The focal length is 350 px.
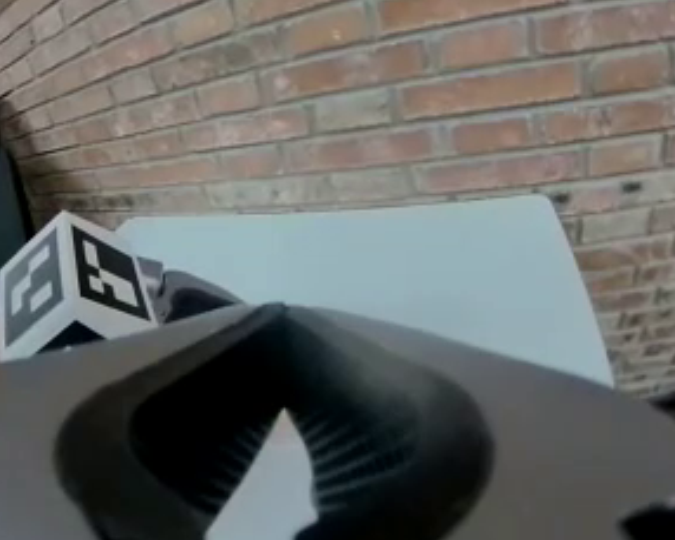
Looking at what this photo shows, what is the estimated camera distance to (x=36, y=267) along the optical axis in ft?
0.521

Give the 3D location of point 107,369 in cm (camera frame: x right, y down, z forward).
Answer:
(-4.8, 2.4, 7.1)

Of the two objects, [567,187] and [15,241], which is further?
[15,241]

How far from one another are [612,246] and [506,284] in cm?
26.9

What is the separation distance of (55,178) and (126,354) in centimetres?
92.7

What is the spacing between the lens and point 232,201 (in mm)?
605

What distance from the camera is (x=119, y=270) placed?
191 millimetres

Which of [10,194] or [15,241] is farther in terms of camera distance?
[15,241]

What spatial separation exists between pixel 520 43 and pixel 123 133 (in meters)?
0.662

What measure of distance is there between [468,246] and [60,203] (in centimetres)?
94.9

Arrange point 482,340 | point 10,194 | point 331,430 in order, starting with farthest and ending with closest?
point 10,194, point 482,340, point 331,430

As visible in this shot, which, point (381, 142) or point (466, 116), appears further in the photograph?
point (381, 142)

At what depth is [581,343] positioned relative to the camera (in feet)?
1.014

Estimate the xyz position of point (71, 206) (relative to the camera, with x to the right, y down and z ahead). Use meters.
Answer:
(-0.669, -0.117, 0.766)

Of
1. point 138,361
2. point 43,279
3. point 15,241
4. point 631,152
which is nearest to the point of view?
point 138,361

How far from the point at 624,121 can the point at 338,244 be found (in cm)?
41.3

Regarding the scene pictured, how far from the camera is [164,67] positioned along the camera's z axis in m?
0.447

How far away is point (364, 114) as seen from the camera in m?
0.438

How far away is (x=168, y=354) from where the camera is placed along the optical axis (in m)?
0.083

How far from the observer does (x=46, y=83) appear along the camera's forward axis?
52.3 cm

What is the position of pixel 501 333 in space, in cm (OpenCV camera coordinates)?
(15.4, 6.6, 34.6)

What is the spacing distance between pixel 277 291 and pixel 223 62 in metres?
0.328

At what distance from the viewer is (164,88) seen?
1.558 ft
